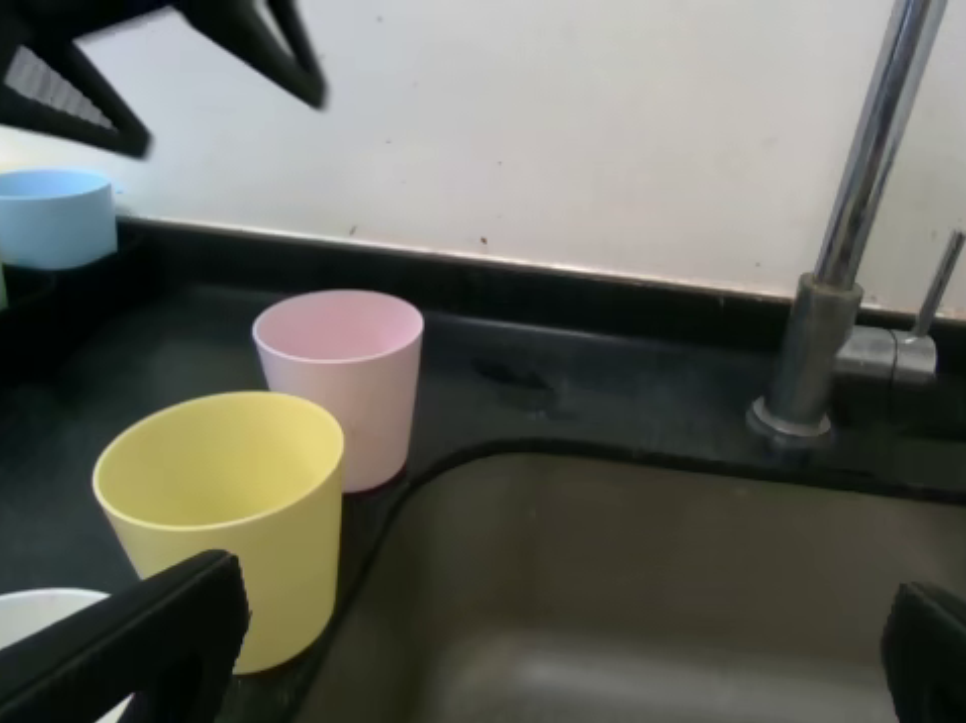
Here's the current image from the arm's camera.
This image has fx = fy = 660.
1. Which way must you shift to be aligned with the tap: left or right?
Right.
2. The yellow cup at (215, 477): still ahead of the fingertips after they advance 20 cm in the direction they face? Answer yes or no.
No.
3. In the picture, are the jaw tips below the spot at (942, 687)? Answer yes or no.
No.
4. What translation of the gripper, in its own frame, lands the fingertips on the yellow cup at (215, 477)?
13.9 cm to the left, 8.2 cm down, 13.4 cm forward.
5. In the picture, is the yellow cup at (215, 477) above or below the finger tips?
Above.
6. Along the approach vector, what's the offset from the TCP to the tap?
Around 28.2 cm.
